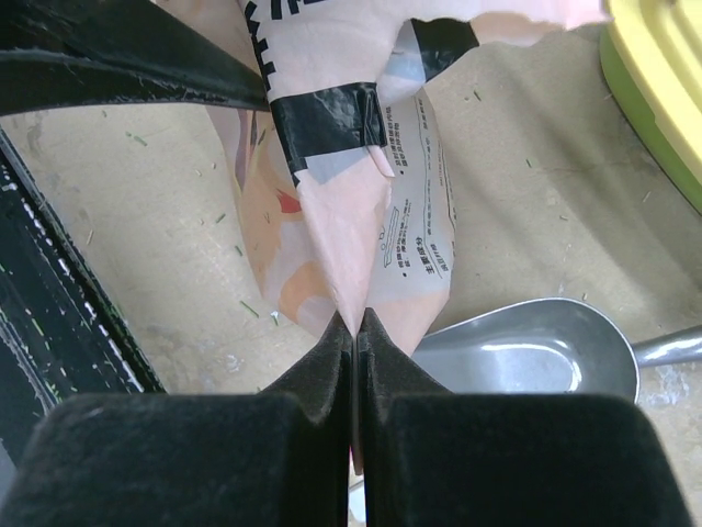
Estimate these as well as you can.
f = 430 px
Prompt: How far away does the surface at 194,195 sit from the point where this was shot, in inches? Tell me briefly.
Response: The camera sees the surface at 194,195 at a depth of 12.0 in.

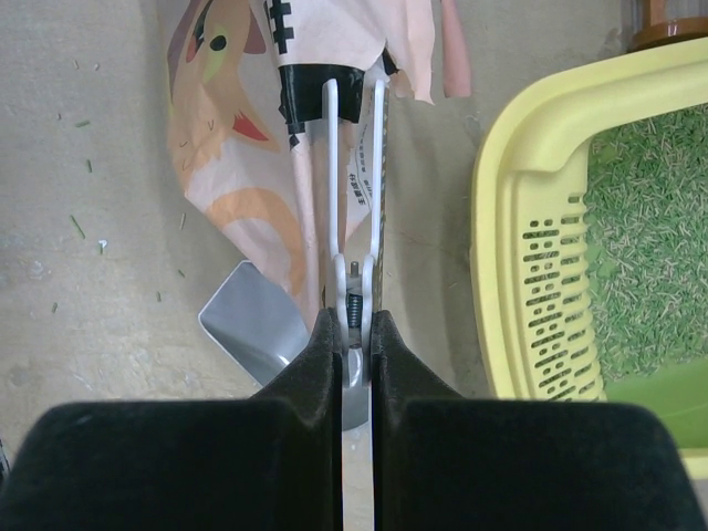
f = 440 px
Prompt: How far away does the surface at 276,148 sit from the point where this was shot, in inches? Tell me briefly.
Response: The camera sees the surface at 276,148 at a depth of 6.9 in.

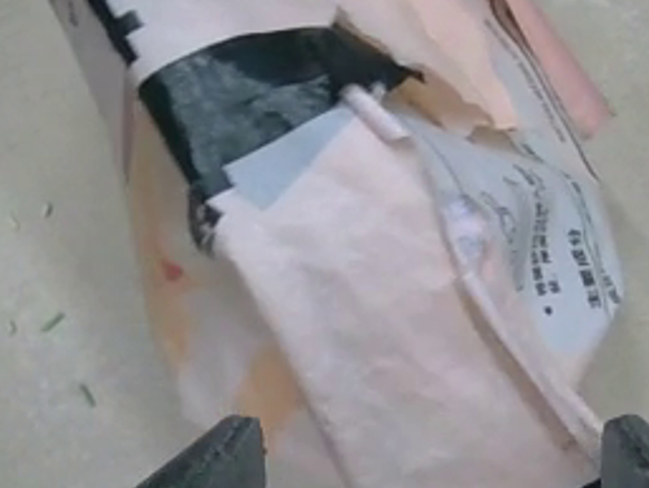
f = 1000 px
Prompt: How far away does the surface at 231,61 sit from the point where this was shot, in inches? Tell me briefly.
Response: The camera sees the surface at 231,61 at a depth of 6.1 in.

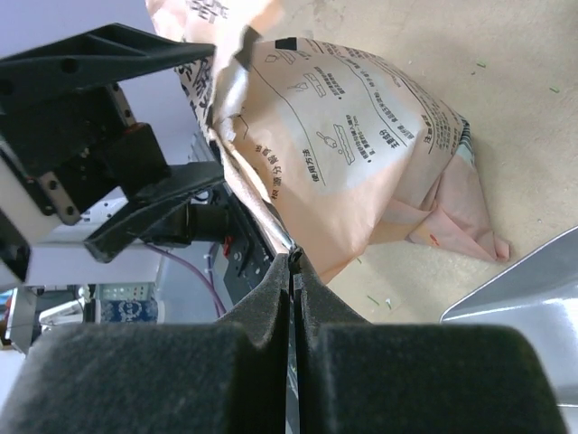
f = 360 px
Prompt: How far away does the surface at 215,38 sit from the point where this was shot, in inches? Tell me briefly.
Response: The camera sees the surface at 215,38 at a depth of 6.6 in.

